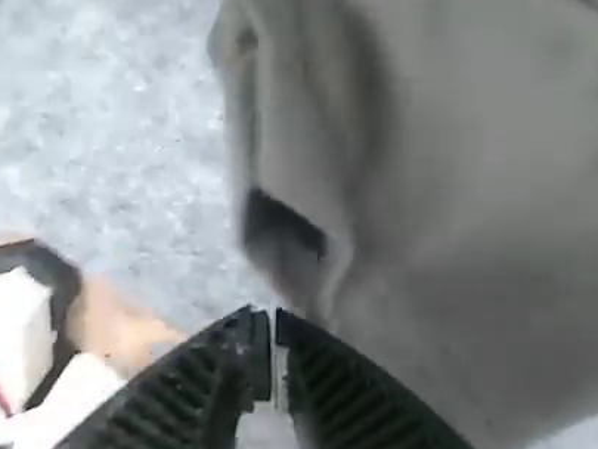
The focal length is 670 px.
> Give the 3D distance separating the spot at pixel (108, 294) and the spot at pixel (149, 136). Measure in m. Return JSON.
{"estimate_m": 0.045}
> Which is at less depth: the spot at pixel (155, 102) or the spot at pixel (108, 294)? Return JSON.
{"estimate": "spot at pixel (155, 102)"}
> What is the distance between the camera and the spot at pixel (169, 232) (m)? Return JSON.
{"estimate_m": 0.148}
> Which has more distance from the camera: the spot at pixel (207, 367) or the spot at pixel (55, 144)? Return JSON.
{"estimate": "spot at pixel (55, 144)"}
